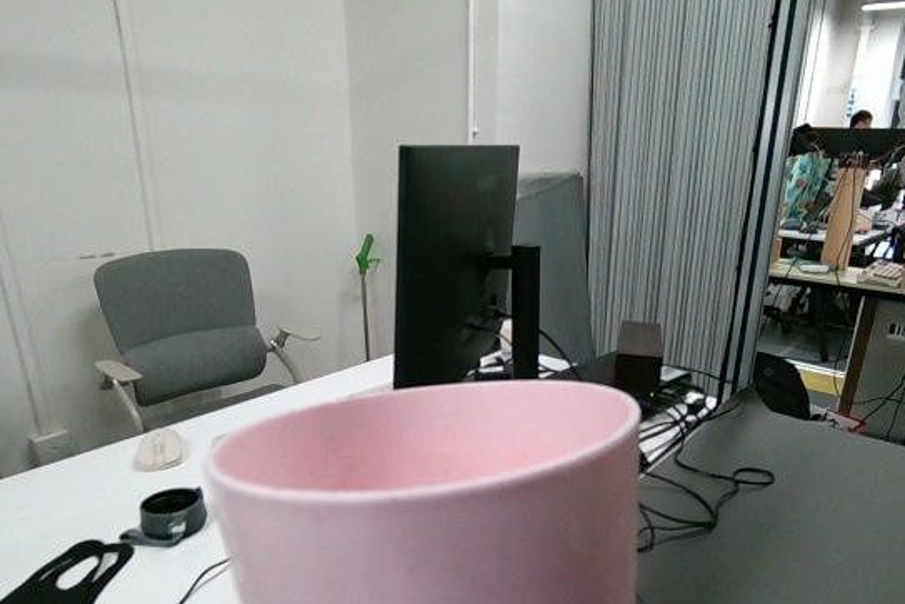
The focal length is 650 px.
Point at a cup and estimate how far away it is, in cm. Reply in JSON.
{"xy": [430, 541], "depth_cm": 8.0}
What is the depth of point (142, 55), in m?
1.90
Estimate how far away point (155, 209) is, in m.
2.03
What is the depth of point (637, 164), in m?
2.43
